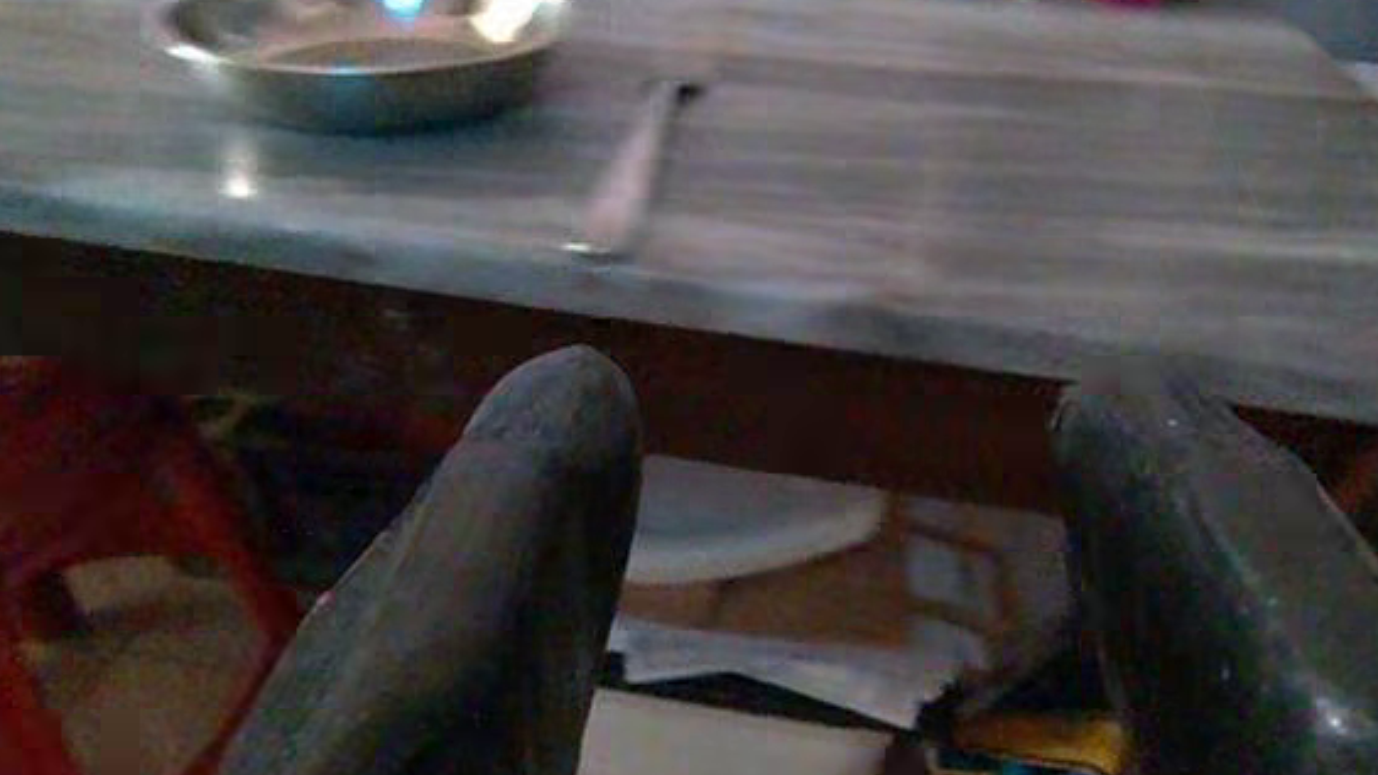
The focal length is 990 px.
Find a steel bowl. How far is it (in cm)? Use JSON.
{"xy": [361, 47], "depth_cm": 36.8}
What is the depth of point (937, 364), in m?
0.281
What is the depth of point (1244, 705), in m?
0.062
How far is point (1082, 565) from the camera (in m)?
0.091
